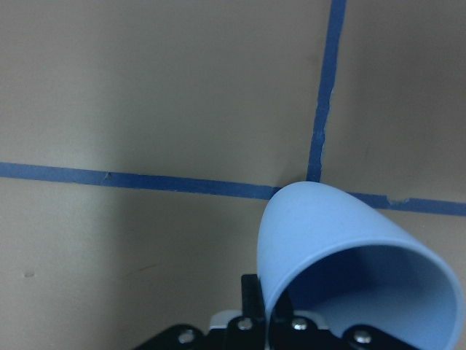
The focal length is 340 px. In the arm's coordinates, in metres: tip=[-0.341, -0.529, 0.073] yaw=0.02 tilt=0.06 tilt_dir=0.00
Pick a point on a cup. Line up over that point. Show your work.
Cup: at (348, 266)
Going straight down, the gripper lands at: (246, 244)
Error right in the picture ≈ 0.058 m
Error up in the picture ≈ -0.003 m
Picture right, in the arm's axes = (cos(yaw), sin(yaw)) = (cos(0.02), sin(0.02)) = (1.000, 0.020)
Picture up, in the arm's axes = (-sin(yaw), cos(yaw)) = (-0.020, 1.000)
Move = error right × picture right + error up × picture up = 0.058 × (1.000, 0.020) + (-0.003) × (-0.020, 1.000) = (0.058, -0.002) m
New position = tip + move = (-0.341, -0.529) + (0.058, -0.002) = (-0.283, -0.531) m
Length of the move = √(0.058² + (-0.002)²) = 0.058 m
Lined up before moving (within 0.02 m)? 0.058 ≥ 0.02, so no
